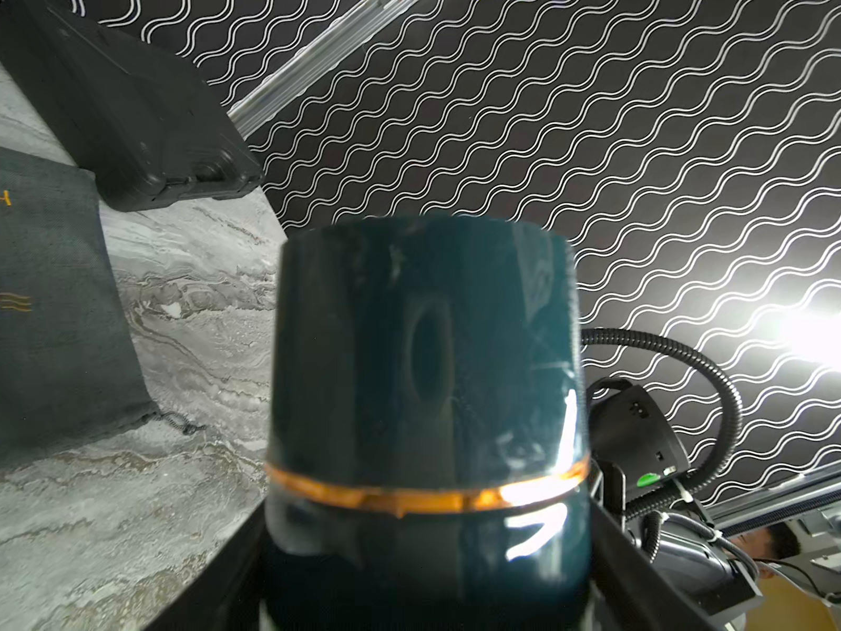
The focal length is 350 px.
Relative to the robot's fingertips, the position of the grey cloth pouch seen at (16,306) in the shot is higher.
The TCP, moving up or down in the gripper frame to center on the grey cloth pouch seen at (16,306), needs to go 36 millimetres down.
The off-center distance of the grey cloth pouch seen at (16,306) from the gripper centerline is 311 millimetres to the left.
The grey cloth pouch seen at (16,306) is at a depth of 264 millimetres.
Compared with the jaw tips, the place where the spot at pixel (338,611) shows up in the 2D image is lower.
